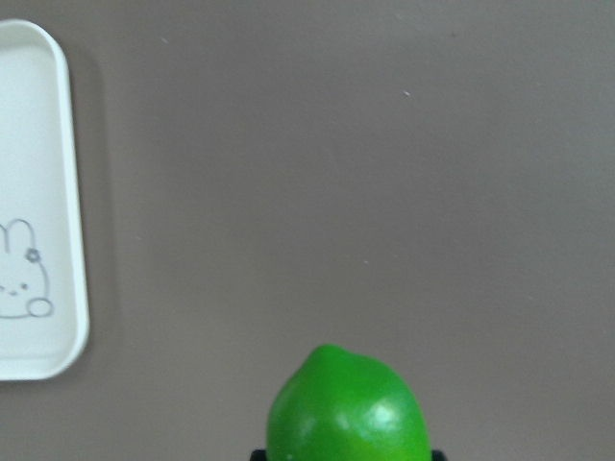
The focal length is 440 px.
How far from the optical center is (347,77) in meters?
0.25

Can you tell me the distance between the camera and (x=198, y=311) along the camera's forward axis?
0.880ft

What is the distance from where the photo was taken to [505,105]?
24.0 centimetres

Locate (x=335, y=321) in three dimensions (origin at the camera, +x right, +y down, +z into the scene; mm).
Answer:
(16, 53, 255)

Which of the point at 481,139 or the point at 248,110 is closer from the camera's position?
the point at 481,139

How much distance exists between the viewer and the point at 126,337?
10.85 inches

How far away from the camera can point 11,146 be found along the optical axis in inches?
11.38

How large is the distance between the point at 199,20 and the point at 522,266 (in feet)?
0.77

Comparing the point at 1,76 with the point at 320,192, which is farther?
the point at 1,76

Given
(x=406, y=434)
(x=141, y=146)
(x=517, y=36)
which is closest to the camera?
(x=406, y=434)

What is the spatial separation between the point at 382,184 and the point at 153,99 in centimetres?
15.0

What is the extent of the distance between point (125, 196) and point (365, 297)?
0.16 m

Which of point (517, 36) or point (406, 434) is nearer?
point (406, 434)

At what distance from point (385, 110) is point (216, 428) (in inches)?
8.32

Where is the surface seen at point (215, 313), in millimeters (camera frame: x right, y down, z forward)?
(-56, 51, 267)

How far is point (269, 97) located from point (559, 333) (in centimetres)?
20.7

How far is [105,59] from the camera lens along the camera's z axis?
11.00 inches

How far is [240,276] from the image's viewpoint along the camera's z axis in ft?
0.87

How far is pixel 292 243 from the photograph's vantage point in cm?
25.9

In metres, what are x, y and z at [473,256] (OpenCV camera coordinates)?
(0.090, 0.015, 0.242)

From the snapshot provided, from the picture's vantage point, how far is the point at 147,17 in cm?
27.5

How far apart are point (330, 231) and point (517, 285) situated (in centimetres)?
10.5

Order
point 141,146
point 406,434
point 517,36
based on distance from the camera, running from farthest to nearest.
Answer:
point 141,146
point 517,36
point 406,434
